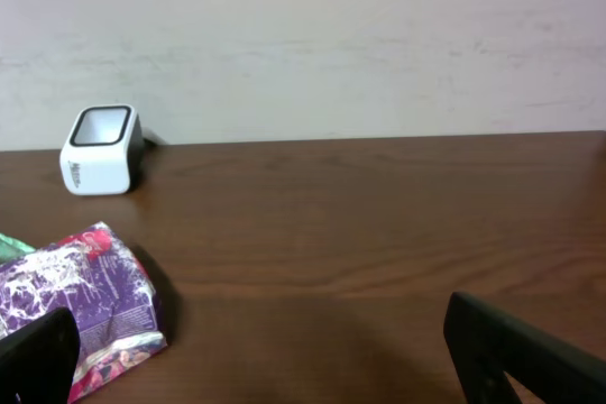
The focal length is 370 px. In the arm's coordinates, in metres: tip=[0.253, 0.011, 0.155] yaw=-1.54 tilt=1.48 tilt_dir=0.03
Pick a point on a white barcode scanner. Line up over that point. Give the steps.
White barcode scanner: pixel (100, 148)
Where the gripper would land: below the image
Gap right in the image ≈ -0.193 m
Gap up in the image ≈ 0.352 m
Image right, in the arm's axes = (cos(yaw), sin(yaw)) = (cos(-1.54), sin(-1.54)) = (0.031, -1.000)
Image up, in the arm's axes = (-sin(yaw), cos(yaw)) = (1.000, 0.031)
Move = gap right × image right + gap up × image up = -0.193 × (0.031, -1.000) + 0.352 × (1.000, 0.031) = (0.346, 0.204) m
Goal = tip + move = (0.253, 0.011) + (0.346, 0.204) = (0.599, 0.215) m
Distance to move = √(0.346² + 0.204²) = 0.402 m
Already lined up (within 0.02 m)? 0.402 ≥ 0.02, so no
